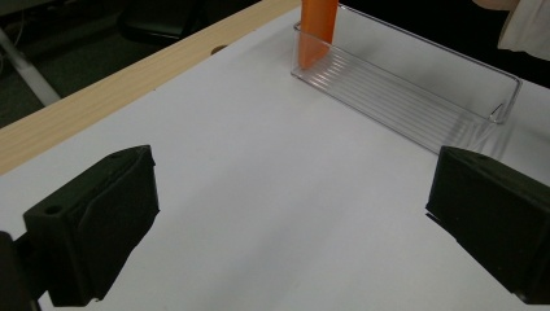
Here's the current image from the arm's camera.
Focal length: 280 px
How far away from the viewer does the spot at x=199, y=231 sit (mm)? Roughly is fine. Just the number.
271

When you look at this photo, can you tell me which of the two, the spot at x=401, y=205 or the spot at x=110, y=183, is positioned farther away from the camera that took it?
spot at x=401, y=205

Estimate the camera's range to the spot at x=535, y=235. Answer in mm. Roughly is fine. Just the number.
62

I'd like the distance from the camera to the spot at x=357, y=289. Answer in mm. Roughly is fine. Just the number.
247

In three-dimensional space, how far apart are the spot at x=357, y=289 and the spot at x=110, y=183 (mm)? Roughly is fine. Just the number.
239

